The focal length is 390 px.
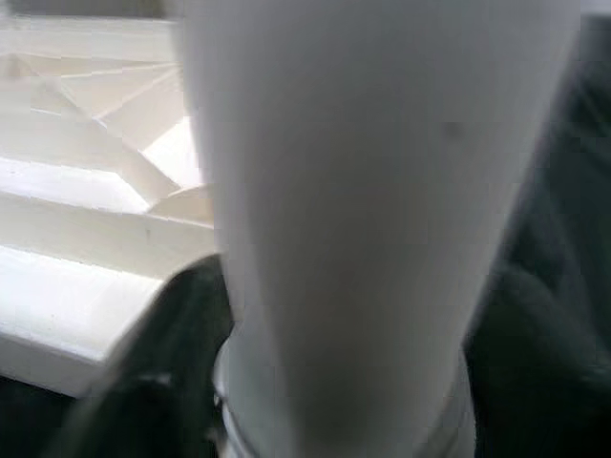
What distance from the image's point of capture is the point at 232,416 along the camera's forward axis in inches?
2.64

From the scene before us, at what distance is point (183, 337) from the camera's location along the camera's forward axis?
0.063m

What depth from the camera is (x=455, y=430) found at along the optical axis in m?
0.062

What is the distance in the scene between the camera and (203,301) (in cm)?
6.7

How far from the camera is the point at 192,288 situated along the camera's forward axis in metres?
0.069

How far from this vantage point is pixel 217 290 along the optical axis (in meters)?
0.073

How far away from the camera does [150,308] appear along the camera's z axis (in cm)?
6.4
